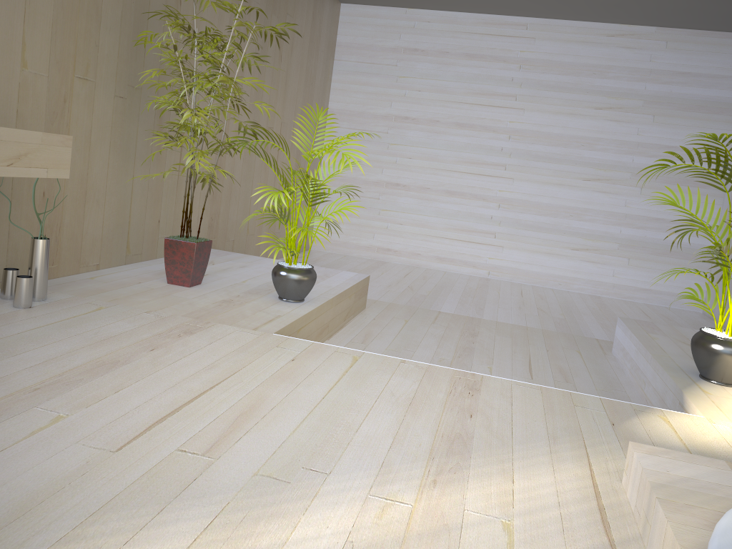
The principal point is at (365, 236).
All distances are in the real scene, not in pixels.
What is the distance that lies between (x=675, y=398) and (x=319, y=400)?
1.78m

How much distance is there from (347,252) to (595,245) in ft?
9.58

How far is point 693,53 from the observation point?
6829 millimetres

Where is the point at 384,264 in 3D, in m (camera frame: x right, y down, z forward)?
(0.22, 0.33, 7.50)

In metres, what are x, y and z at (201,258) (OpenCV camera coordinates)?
(-0.95, 0.13, 3.66)

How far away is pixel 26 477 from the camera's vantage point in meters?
1.44

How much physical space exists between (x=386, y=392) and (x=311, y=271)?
4.47ft

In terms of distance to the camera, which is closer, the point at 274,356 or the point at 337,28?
the point at 274,356

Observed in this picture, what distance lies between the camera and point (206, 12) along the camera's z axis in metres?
4.57

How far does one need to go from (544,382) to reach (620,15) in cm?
468

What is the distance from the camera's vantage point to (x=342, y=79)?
7.70 meters

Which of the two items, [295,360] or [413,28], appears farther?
[413,28]

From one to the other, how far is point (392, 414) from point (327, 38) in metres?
5.98

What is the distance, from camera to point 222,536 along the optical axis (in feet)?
4.31

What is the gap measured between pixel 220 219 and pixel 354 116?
9.65 feet

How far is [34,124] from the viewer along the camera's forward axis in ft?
10.2

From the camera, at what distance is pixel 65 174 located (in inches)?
102

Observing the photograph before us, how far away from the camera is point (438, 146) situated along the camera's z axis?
7.50 metres

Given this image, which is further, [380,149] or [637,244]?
[380,149]

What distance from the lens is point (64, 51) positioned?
127 inches

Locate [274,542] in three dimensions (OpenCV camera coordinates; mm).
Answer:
(-191, 637, 1316)

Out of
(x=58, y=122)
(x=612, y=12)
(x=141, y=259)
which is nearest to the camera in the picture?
(x=58, y=122)

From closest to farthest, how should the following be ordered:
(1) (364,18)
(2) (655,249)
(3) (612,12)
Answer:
1. (3) (612,12)
2. (2) (655,249)
3. (1) (364,18)
